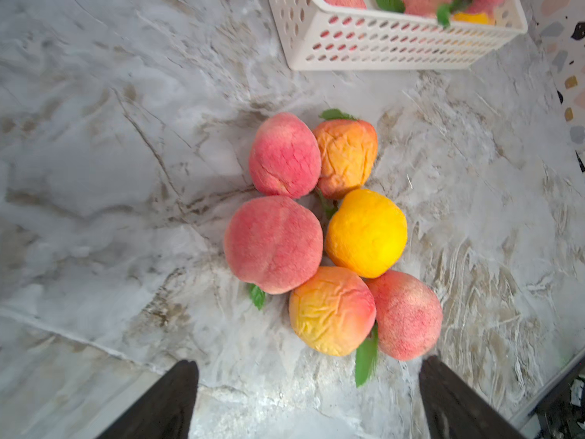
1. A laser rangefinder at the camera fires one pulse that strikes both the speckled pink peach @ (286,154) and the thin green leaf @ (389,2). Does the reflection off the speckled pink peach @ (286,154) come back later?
no
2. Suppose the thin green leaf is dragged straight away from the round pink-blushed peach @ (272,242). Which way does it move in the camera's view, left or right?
right
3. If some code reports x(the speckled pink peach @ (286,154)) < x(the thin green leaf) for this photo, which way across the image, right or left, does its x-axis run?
right
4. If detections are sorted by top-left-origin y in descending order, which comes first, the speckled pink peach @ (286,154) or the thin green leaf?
the speckled pink peach
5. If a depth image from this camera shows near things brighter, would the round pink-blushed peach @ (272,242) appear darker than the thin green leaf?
no
